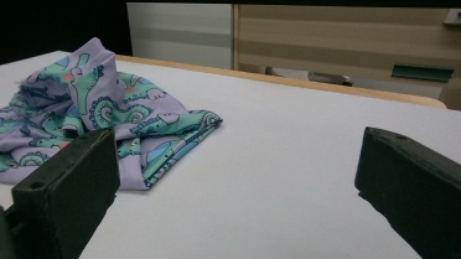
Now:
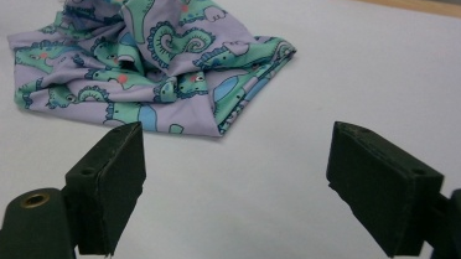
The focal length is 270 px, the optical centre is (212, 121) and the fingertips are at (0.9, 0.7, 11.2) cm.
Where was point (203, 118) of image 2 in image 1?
[131, 173]
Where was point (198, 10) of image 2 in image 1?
[142, 91]
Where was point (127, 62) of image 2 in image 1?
[71, 131]
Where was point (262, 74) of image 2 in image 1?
[190, 138]
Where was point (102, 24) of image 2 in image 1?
[53, 101]
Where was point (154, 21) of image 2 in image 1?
[96, 96]
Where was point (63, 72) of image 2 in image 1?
[9, 140]
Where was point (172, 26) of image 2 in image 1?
[113, 101]
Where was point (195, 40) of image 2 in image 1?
[135, 113]
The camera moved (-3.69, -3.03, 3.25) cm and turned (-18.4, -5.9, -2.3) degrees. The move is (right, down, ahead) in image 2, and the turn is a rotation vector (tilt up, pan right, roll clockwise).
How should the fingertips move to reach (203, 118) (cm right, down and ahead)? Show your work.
Match in image 1: (131, 173)
Lens distortion: small
Corrected for the turn = (131, 173) rotated by (18.4, 5.9, 2.3) degrees = (161, 83)
Parallax in x = 161 − 203 = -42 px
Pixels from centre = 161 − 212 = -51 px
Depth = (focal length × move right − pixels from centre × move ahead) ÷ parallax = (270 × (-3.69) − (-51) × 3.25) ÷ (-42) = (-996.3 − (-165.75)) ÷ (-42) = -830.55 ÷ (-42) = 19.8 cm
Right of the camera = (x − centre x) × depth ÷ focal length = (203 − 212) × 19.8 ÷ 270 = -0.7 cm
Down from the camera = (y − centre y) × depth ÷ focal length = (118 − 121) × 19.8 ÷ 270 = -0.2 cm
Offset = (right, down, depth) − fingertips = (-0.7, -0.2, 19.8) − (0.9, 0.7, 11.2) = (-1.6, -0.9, 8.6) cm
Would closing now pinch that exact spot? no
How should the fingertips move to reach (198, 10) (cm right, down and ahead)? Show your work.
Match in image 1: (142, 91)
Lens distortion: small
Corrected for the turn = (142, 91) rotated by (18.4, 5.9, 2.3) degrees = (169, -4)
Parallax in x = 169 − 198 = -29 px
Pixels from centre = 169 − 212 = -43 px
Depth = (focal length × move right − pixels from centre × move ahead) ÷ parallax = (270 × (-3.69) − (-43) × 3.25) ÷ (-29) = (-996.3 − (-139.75)) ÷ (-29) = -856.55 ÷ (-29) = 29.5 cm
Right of the camera = (x − centre x) × depth ÷ focal length = (198 − 212) × 29.5 ÷ 270 = -1.5 cm
Down from the camera = (y − centre y) × depth ÷ focal length = (10 − 121) × 29.5 ÷ 270 = -12.1 cm
Offset = (right, down, depth) − fingertips = (-1.5, -12.1, 29.5) − (0.9, 0.7, 11.2) = (-2.4, -12.8, 18.3) cm
Would closing now pinch that exact spot? no
